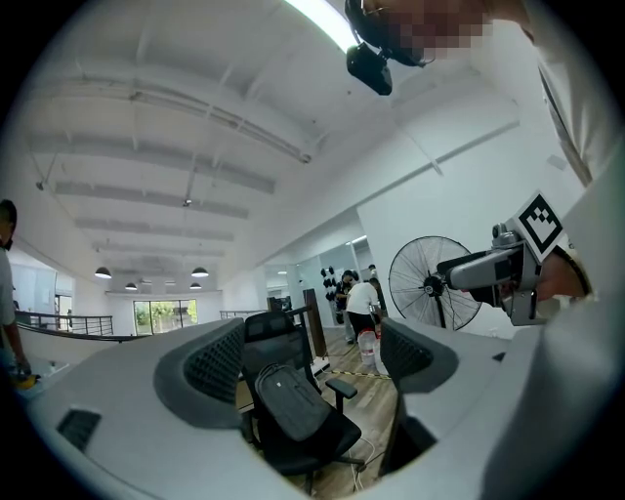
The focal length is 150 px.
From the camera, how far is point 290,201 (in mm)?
2766

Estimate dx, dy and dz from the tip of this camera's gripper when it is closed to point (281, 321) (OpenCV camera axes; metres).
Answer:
(-0.240, 0.457, 0.841)

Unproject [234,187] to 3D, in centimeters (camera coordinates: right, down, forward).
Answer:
(-176.7, -135.9, 288.6)

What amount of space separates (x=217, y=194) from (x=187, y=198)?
1.195 meters

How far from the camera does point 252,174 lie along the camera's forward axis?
268.1 centimetres

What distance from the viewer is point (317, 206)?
2.255m

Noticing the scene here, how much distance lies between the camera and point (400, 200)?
1465 mm

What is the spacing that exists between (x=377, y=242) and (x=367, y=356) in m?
1.624

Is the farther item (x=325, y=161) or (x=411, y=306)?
(x=325, y=161)

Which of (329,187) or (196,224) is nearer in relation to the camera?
(329,187)

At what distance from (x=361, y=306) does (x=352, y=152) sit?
7.521ft

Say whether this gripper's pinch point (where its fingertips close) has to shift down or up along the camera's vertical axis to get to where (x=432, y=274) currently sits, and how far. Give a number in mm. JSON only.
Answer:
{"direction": "down", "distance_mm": 159}

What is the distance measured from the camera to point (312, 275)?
16.192ft

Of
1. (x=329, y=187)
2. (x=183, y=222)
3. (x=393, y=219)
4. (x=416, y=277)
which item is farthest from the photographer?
(x=183, y=222)

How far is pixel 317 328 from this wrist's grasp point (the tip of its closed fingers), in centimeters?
248.8

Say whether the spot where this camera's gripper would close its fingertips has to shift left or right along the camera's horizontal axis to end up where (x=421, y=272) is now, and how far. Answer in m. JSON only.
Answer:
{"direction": "right", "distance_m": 0.875}

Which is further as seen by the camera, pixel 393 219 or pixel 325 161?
pixel 325 161

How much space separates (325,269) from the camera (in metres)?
4.583

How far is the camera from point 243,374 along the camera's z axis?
2.303ft

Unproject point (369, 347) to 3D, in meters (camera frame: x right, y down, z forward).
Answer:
(0.767, 1.393, 1.786)

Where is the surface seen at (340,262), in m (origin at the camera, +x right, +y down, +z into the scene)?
(0.734, 0.399, 4.242)

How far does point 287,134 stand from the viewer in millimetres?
1812

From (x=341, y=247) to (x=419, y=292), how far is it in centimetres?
320.4

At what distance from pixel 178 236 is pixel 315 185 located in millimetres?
4632

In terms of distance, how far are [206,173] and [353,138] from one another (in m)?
2.557

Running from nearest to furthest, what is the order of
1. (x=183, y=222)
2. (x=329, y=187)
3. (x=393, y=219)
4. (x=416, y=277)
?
(x=416, y=277) < (x=393, y=219) < (x=329, y=187) < (x=183, y=222)

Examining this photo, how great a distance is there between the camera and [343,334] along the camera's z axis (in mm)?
3432
